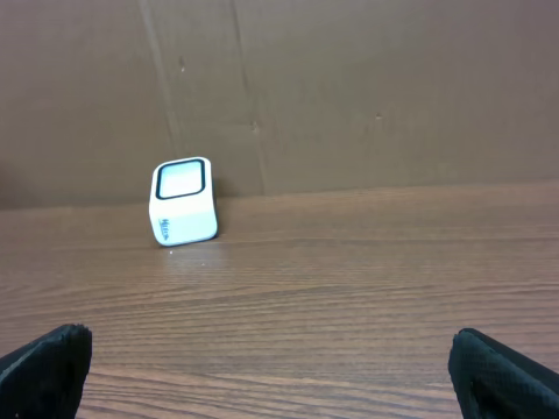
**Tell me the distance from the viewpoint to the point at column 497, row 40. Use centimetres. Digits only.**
49.6

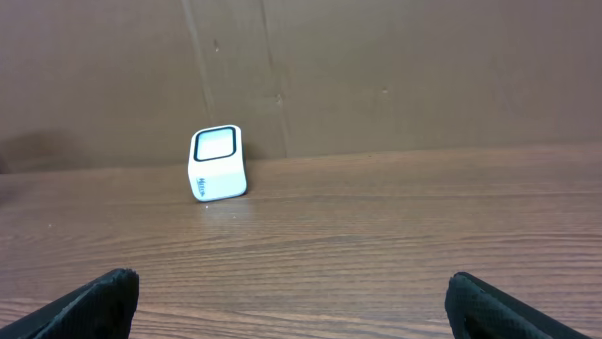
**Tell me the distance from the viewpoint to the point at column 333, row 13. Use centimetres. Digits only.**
53.5

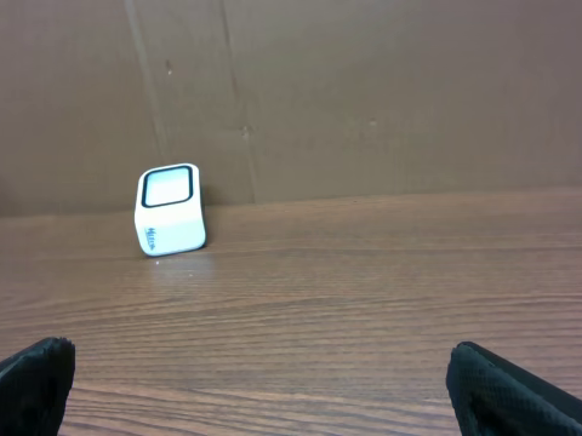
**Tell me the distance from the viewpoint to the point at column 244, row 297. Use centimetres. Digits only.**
42.7

